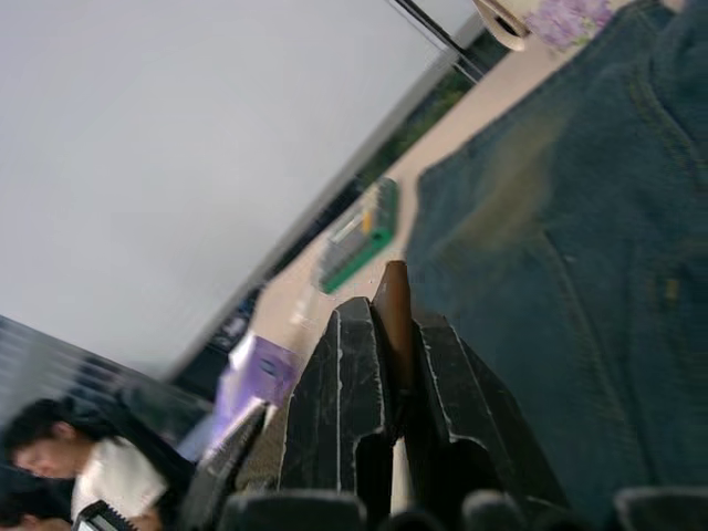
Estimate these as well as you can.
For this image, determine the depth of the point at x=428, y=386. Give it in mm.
Approximately 67 millimetres

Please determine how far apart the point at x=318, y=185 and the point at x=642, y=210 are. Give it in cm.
Approximately 63.7 centimetres

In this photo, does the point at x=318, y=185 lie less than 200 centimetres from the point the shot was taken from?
Yep

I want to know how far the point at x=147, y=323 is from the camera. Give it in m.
Approximately 1.233 metres

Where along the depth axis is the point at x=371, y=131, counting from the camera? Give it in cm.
Approximately 72.3 centimetres

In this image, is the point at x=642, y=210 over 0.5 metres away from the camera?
Nope

